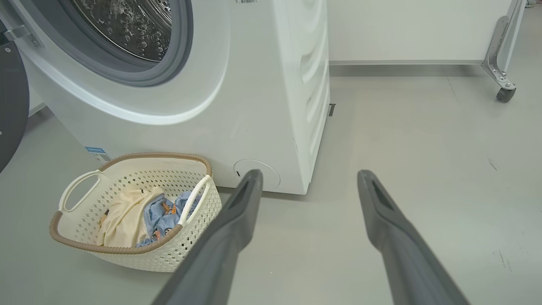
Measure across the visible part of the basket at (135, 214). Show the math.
Physical span ≈ 24.2 cm
Edges: (117, 264), (160, 152)
Apparent span = sqrt((160 - 117)^2 + (264 - 152)^2) = 120 px
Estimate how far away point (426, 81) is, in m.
0.93
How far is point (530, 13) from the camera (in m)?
1.43
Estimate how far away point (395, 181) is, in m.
0.59
